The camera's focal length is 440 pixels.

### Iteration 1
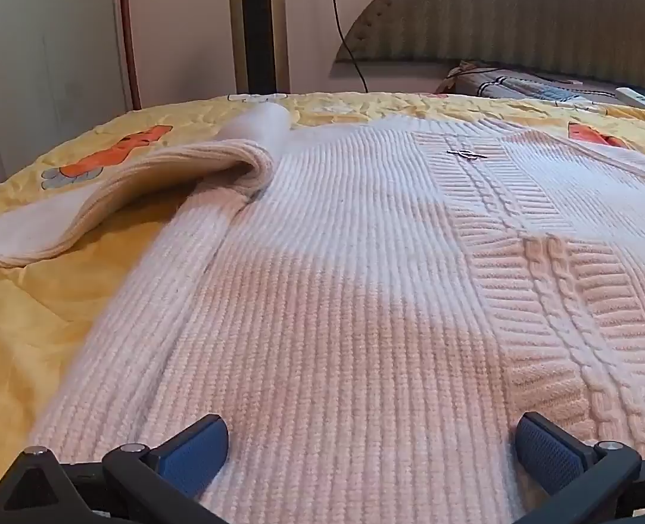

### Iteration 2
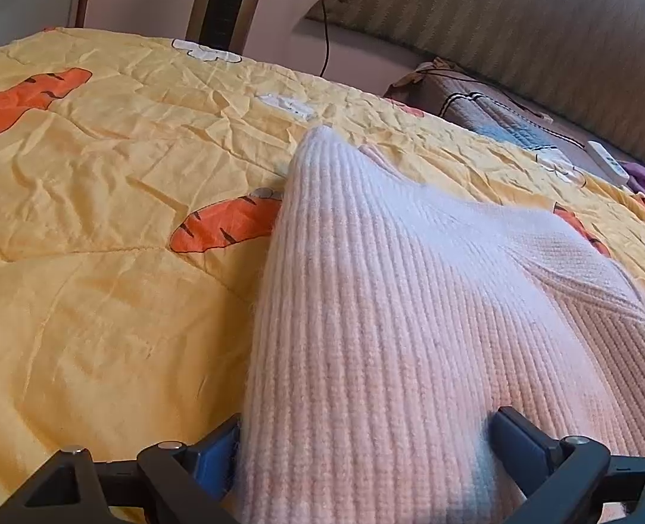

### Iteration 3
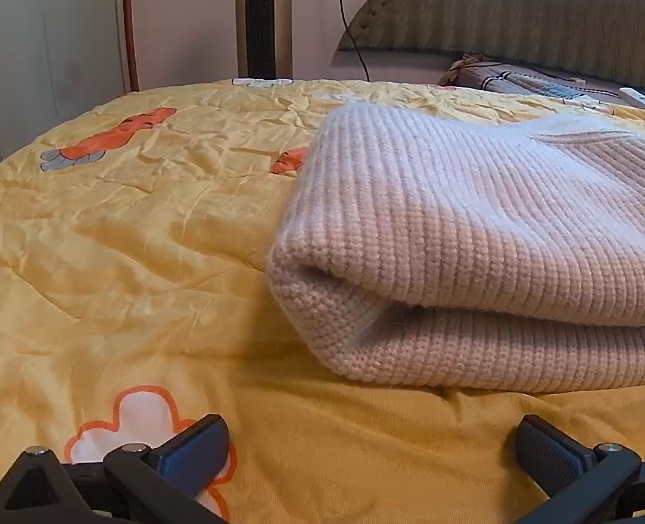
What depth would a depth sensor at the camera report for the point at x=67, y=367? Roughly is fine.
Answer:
16cm.
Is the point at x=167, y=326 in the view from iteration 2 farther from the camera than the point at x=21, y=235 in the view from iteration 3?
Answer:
No.
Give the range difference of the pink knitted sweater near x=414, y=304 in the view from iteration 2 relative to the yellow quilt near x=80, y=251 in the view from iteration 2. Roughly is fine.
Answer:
-7cm.
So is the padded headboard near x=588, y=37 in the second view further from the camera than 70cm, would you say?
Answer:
Yes.
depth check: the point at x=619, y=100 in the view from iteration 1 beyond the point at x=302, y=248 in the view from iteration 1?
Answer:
Yes.
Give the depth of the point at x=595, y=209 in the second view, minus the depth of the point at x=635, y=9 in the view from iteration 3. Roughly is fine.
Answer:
-56cm.
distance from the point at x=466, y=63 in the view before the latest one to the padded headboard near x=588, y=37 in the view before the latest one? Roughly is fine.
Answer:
44cm.
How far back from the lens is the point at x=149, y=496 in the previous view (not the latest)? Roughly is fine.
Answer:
8cm.
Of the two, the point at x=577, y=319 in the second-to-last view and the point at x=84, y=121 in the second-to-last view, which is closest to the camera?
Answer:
The point at x=577, y=319 in the second-to-last view.
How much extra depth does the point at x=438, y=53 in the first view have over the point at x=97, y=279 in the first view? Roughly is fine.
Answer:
108cm.
